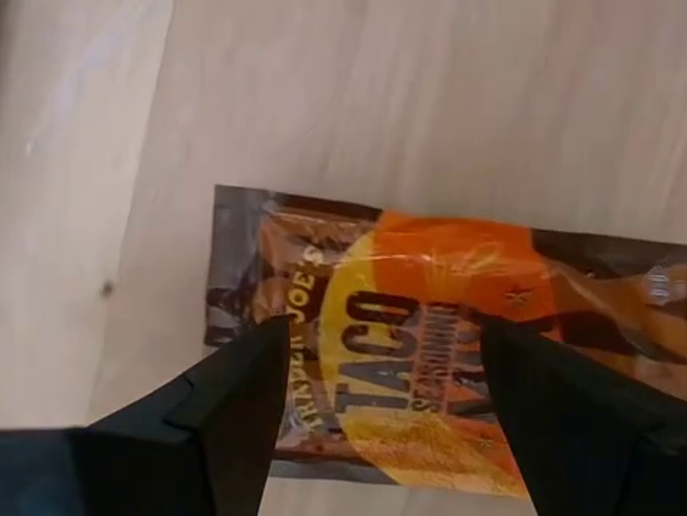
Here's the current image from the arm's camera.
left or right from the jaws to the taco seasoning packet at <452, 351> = right
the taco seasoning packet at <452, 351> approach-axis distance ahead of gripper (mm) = 5
